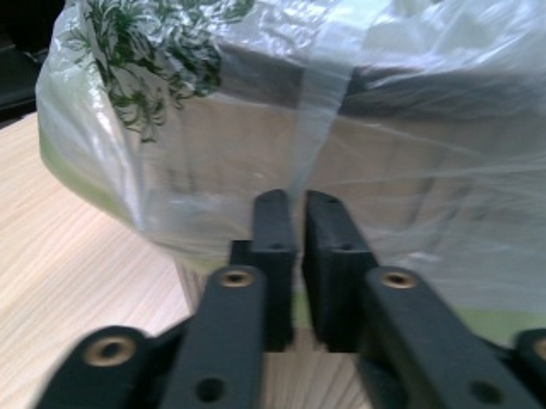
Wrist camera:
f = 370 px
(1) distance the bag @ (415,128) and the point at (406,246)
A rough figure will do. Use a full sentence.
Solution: Taking depth into account, the bag @ (415,128) and the point at (406,246) are 0.05 m apart.
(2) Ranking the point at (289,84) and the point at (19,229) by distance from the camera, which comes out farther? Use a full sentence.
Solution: Of the point at (289,84) and the point at (19,229), the more remote from the camera is the point at (19,229).
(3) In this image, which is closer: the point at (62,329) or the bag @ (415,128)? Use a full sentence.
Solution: Of the point at (62,329) and the bag @ (415,128), nearest the camera position is the bag @ (415,128).
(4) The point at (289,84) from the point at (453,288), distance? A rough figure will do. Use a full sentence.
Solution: The point at (289,84) and the point at (453,288) sit about 0.11 m from each other.
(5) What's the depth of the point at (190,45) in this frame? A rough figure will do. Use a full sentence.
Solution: The distance from the camera to the point at (190,45) is 0.10 m.
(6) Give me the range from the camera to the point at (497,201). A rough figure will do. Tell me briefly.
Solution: The depth of the point at (497,201) is 0.12 m.
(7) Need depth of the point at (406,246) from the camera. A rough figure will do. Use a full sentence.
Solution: The photo places the point at (406,246) at a depth of 0.14 m.
